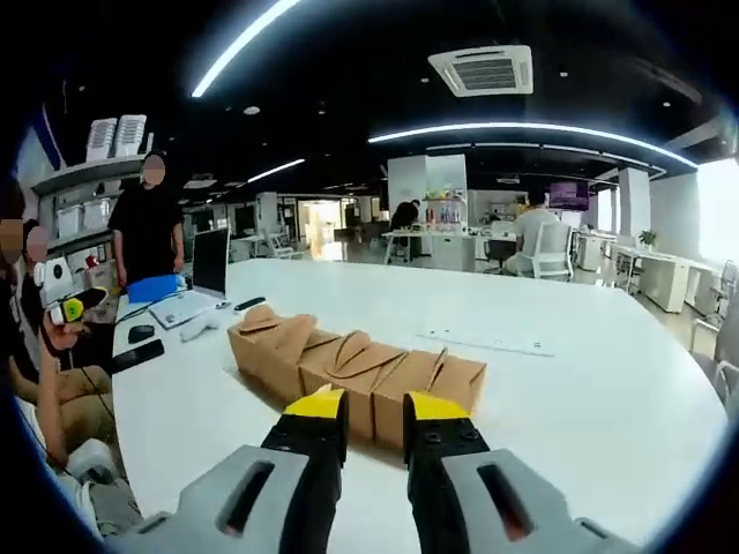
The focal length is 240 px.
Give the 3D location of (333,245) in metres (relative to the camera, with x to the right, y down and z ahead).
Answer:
(-0.950, -0.772, 5.417)

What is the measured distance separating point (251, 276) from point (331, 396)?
1.196 meters

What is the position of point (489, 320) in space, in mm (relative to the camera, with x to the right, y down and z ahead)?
(272, 98, 531)

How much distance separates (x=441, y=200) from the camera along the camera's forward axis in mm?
3861

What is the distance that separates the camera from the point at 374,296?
2.459ft

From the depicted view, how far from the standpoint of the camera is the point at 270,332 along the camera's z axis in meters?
0.322

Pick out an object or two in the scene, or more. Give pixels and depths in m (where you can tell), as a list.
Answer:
- white mouse [206, 326]: 0.517 m
- dark phone [136, 354]
- laptop [206, 277]: 0.772 m
- wide white worktop [601, 392]

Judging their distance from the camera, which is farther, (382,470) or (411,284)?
(411,284)

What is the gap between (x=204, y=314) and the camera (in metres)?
0.537

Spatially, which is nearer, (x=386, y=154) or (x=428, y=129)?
(x=428, y=129)

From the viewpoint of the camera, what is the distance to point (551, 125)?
7.787ft

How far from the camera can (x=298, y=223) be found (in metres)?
5.225

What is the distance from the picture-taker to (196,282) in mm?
824

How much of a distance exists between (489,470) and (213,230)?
980 millimetres

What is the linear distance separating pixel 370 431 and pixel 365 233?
521.1cm

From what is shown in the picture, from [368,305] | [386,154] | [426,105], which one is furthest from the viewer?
[386,154]

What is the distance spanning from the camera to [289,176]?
4.940m

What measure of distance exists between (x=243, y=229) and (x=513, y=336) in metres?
5.922
